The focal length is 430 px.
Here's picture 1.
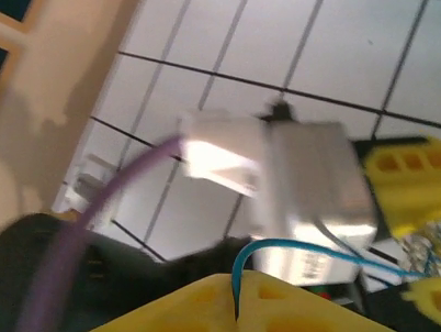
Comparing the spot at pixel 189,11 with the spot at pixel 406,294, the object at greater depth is the spot at pixel 189,11.
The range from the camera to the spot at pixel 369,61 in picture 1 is 35.1 cm.
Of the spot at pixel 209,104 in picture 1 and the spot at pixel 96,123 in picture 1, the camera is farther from the spot at pixel 96,123 in picture 1.
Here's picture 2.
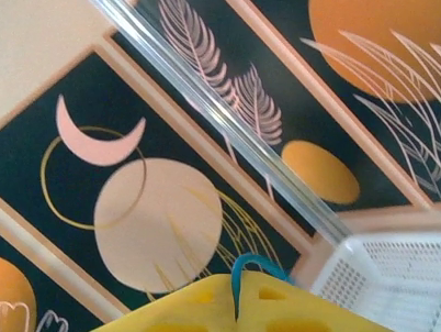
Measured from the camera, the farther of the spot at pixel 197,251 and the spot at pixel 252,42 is the spot at pixel 197,251.
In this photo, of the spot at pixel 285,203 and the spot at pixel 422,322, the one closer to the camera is the spot at pixel 422,322.
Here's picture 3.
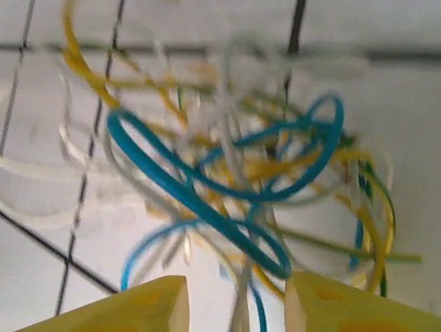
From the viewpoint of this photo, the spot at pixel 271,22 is 13.9 cm away.
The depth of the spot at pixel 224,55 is 14.5 cm.
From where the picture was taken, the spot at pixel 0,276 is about 25.1 cm away.
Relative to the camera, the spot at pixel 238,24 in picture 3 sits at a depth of 14.8 cm.
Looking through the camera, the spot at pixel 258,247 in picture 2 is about 92.0 cm away.
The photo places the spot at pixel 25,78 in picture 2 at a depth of 76.6 cm.
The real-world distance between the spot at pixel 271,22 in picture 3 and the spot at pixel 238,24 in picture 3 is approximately 1.4 cm.
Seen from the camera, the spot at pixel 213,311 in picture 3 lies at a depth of 14.4 cm.
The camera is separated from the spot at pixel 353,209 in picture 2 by 90.9 cm.
